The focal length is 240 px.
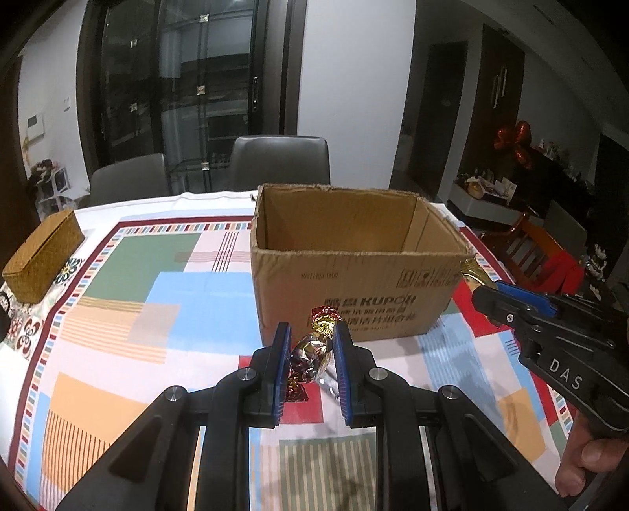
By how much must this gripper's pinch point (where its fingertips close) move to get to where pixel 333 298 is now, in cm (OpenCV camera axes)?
(2.1, -0.5, 10.2)

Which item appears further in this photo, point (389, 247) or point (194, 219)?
point (194, 219)

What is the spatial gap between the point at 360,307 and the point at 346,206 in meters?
0.149

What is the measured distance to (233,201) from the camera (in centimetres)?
58.8

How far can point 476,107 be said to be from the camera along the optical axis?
5.156 feet

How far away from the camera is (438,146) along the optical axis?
2.412 metres

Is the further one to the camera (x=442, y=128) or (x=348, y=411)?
(x=442, y=128)

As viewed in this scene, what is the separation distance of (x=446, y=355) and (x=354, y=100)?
128.4cm

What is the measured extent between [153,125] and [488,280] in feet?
5.731

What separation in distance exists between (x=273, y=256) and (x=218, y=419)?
0.484 feet

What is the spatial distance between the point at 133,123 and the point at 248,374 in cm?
186.0

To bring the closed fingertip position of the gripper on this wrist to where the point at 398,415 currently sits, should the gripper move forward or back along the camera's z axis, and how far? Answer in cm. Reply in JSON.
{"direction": "back", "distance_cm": 7.4}

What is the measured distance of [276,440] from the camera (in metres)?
0.202

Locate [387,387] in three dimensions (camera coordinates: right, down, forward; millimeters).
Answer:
(24, 39, 68)

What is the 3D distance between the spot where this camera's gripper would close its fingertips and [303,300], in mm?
99

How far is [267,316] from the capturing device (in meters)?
0.242

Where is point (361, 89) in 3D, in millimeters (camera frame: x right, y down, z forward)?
(266, -952, 1019)

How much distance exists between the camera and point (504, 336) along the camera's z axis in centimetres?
30.8

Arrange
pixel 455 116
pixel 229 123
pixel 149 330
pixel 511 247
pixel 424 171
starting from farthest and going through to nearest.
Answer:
pixel 424 171 > pixel 455 116 > pixel 229 123 > pixel 511 247 > pixel 149 330

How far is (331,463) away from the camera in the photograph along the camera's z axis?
0.608 ft

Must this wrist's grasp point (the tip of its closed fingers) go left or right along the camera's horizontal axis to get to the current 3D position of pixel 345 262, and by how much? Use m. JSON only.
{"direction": "right", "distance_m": 0.029}

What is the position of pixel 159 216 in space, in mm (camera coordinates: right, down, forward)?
(-391, -130, 523)

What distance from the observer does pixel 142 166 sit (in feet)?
2.077

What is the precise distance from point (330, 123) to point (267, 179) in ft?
2.009

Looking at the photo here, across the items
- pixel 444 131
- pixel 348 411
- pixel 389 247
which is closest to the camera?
pixel 348 411

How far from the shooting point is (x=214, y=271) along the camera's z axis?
38.8 centimetres

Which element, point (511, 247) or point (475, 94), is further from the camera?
point (475, 94)
